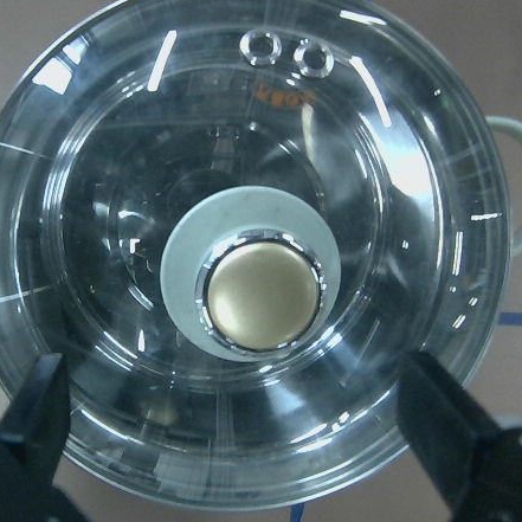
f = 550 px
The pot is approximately 235mm in width.
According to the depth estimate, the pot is 207mm from the camera.
